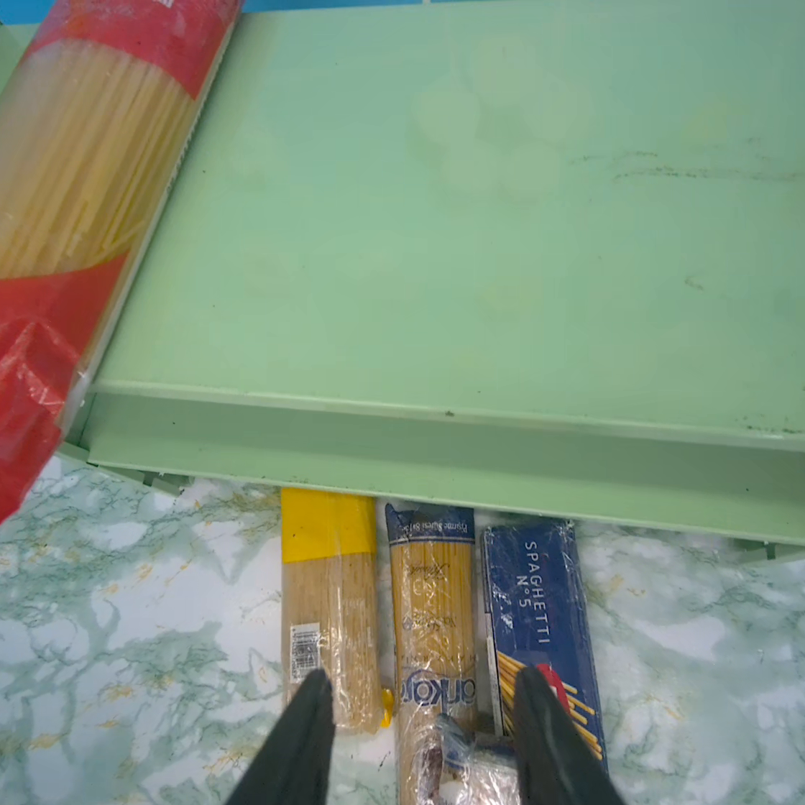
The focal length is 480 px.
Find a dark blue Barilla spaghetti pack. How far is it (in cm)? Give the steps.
Location: (537, 606)
Edges: (494, 653), (590, 641)
Apparent size = sqrt((590 - 494)^2 + (653 - 641)^2) = 97 px
Real size: about 7.0 cm
Distance = focal length * real size / apparent size = 480 * 7.0 / 97 = 34.6 cm
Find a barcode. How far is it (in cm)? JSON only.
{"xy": [302, 633], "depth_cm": 37.6}
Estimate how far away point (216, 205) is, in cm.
20.4
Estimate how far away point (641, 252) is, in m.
0.17
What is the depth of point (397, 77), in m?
0.22
